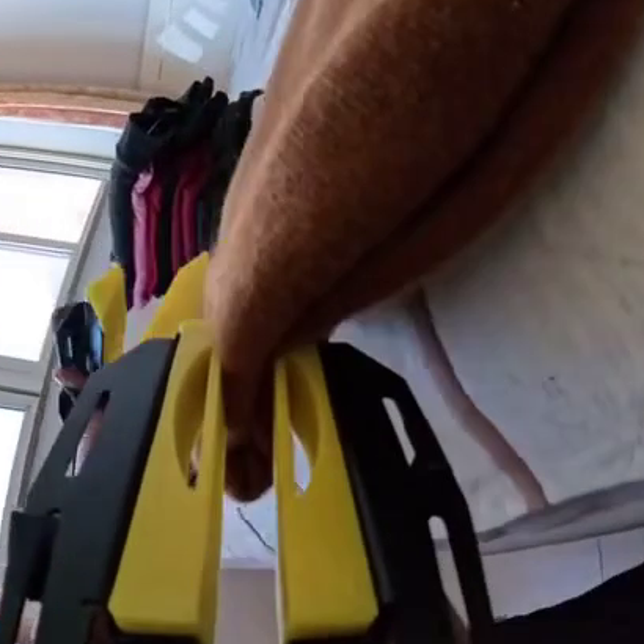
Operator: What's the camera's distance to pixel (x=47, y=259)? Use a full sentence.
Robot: The distance from the camera to pixel (x=47, y=259) is 170.3 cm.
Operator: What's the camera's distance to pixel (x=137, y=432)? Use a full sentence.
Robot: The distance from the camera to pixel (x=137, y=432) is 7.9 cm.
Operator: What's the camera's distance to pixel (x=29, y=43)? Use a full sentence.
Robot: The distance from the camera to pixel (x=29, y=43) is 162.0 cm.
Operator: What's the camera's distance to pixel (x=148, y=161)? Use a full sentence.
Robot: The distance from the camera to pixel (x=148, y=161) is 47.8 cm.
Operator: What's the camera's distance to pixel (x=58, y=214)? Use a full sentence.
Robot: The distance from the camera to pixel (x=58, y=214) is 185.7 cm.
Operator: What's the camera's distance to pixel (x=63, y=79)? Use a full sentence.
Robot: The distance from the camera to pixel (x=63, y=79) is 182.8 cm.
